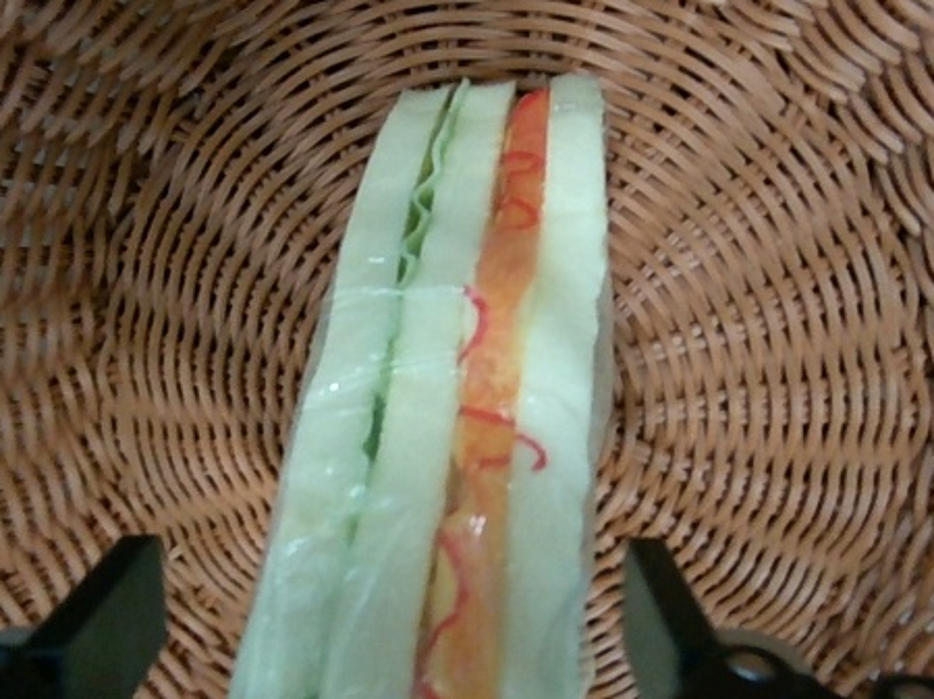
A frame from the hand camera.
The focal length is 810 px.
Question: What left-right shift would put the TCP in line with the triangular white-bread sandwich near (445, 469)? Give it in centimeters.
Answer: 1.0 centimeters to the right

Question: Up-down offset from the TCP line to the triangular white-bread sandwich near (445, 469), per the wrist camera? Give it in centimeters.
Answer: 3.1 centimeters up

